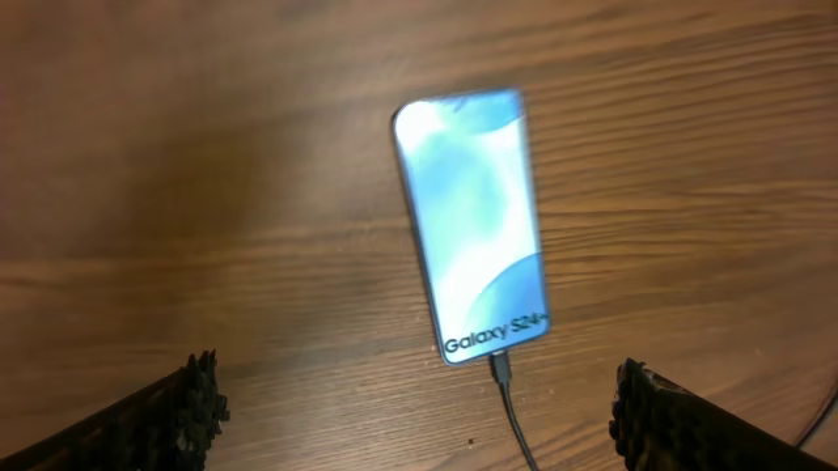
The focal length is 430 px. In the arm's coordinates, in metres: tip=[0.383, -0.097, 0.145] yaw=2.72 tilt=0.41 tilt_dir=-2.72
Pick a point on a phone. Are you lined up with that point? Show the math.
Phone: at (458, 131)
Going straight down, the gripper lands at: (342, 254)
Offset right in the image ≈ 0.065 m
Offset up in the image ≈ 0.071 m
Image right, in the arm's axes = (cos(yaw), sin(yaw)) = (cos(2.72), sin(2.72)) = (-0.912, 0.409)
Image up, in the arm's axes = (-sin(yaw), cos(yaw)) = (-0.409, -0.912)
Move = offset right * image right + offset up * image up = 0.065 * (-0.912, 0.409) + 0.071 * (-0.409, -0.912) = (-0.088, -0.038) m
Goal = tip + move = (0.383, -0.097) + (-0.088, -0.038) = (0.295, -0.135) m
Length of the move = sqrt((-0.088)^2 + (-0.038)^2) = 0.096 m
Lined up (within 0.02 m)? 0.096 >= 0.02, so no
